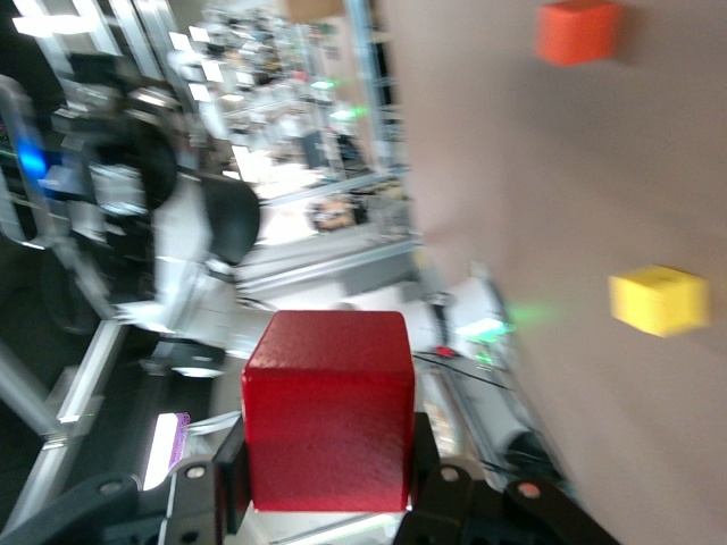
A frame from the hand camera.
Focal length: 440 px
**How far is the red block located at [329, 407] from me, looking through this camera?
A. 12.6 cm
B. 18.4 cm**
A.

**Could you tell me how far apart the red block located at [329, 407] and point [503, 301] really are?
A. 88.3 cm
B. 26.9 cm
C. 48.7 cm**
A.

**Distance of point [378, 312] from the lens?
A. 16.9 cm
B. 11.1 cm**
A.

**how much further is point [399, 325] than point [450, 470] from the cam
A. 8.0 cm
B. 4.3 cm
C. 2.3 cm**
B.

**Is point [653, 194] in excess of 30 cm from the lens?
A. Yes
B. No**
A.

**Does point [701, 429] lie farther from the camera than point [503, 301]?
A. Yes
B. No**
B.

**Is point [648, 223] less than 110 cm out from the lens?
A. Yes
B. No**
A.

